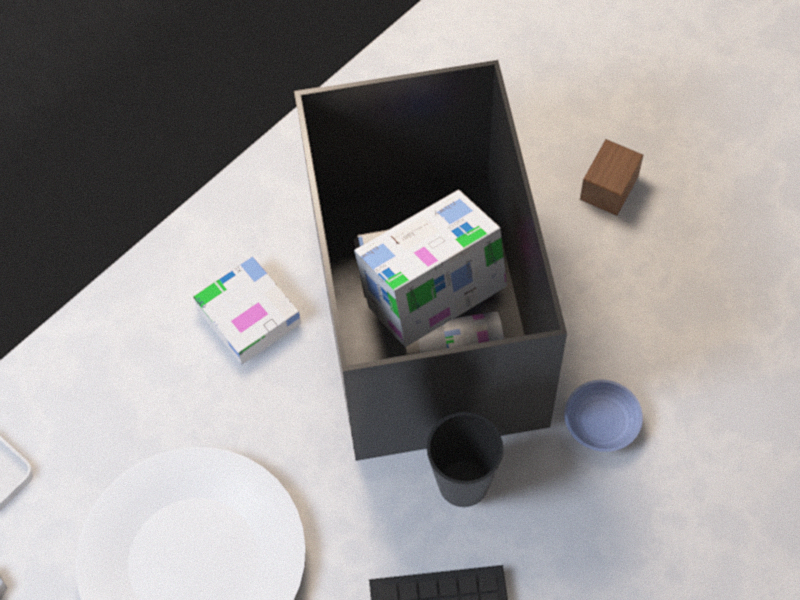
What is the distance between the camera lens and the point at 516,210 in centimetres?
143.4

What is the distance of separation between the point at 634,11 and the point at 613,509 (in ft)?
2.012

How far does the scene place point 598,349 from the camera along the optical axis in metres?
1.519

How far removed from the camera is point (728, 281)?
5.089ft

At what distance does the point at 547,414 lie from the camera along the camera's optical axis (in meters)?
1.447

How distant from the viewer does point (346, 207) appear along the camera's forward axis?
63.00 inches

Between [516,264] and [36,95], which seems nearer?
[516,264]

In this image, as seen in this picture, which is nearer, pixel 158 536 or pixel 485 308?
pixel 158 536

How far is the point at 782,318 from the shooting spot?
5.019 feet

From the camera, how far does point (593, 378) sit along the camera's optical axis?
4.935 ft

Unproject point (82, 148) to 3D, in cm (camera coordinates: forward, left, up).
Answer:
(173.6, 37.7, 18.0)

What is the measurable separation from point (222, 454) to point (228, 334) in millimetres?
128

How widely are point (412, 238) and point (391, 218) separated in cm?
24.5

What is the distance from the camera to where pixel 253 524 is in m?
1.436

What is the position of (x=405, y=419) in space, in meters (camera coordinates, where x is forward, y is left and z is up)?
(1.395, -0.005, -0.114)

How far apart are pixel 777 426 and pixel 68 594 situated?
2.365ft

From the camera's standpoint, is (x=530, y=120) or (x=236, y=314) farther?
(x=530, y=120)
